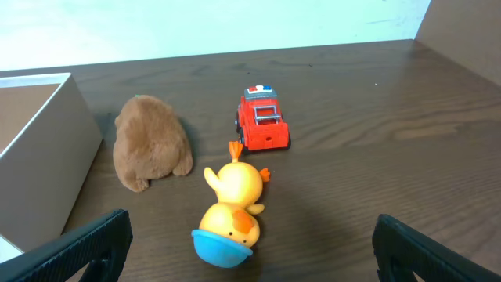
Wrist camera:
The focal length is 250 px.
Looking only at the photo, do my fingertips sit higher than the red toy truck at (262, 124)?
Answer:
No.
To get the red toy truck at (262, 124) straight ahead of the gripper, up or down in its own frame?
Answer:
The gripper should go down.
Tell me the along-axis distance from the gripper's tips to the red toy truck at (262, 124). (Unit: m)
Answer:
About 0.213 m, forward only.
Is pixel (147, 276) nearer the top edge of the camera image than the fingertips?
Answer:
No.
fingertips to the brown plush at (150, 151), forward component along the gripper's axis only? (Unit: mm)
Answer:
Approx. 174 mm.
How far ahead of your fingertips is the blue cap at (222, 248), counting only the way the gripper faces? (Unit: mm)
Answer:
76 mm.
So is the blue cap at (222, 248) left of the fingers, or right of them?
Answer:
My answer: left.
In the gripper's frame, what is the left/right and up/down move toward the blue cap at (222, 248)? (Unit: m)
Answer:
The sideways and vertical offset from the gripper's axis to the blue cap at (222, 248) is 0.021 m to the left and 0.092 m down.
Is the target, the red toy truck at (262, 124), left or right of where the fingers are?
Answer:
right
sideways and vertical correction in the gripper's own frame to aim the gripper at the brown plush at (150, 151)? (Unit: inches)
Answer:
It's 4.2 in to the left and 2.2 in down in the gripper's frame.
